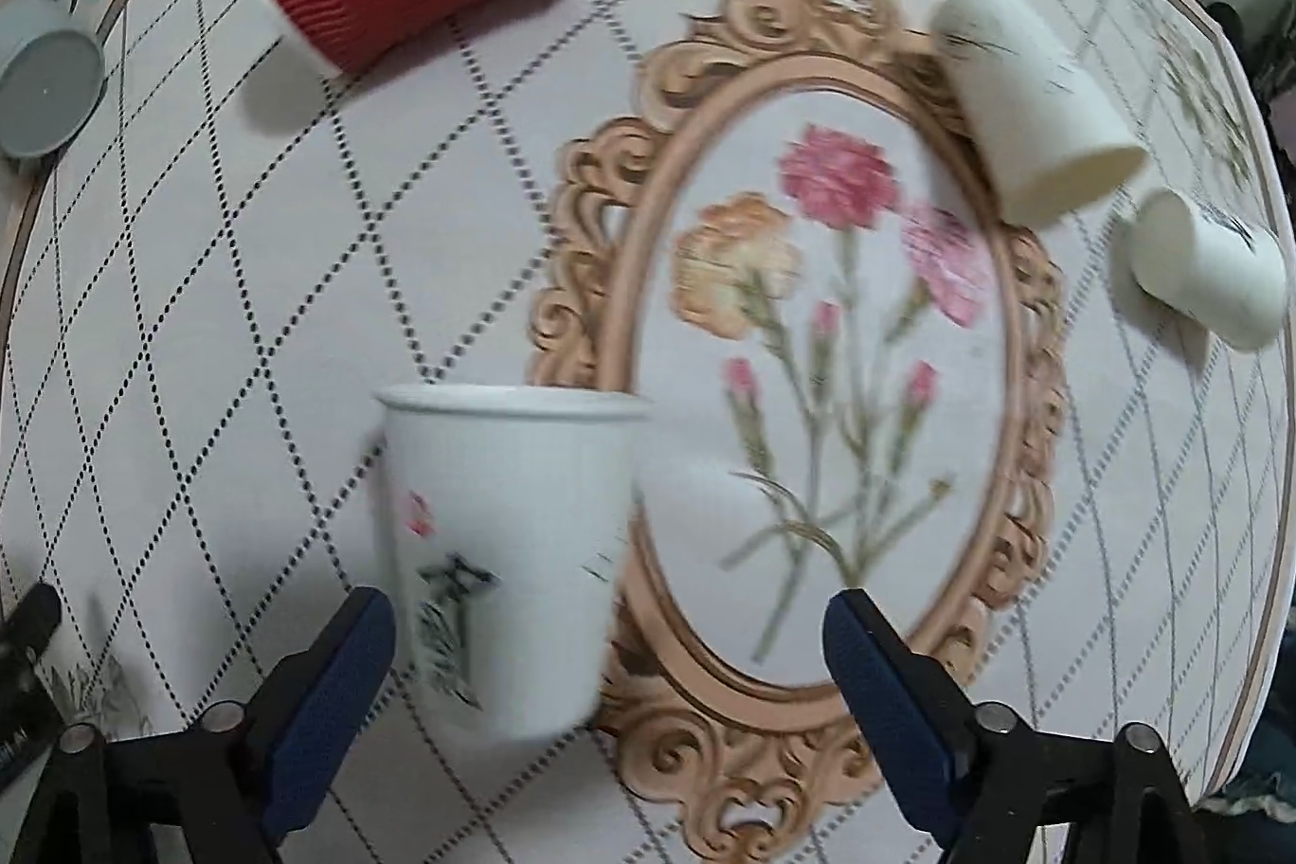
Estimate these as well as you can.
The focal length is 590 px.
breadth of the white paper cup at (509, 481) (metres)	0.055
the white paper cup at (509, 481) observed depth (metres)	0.124
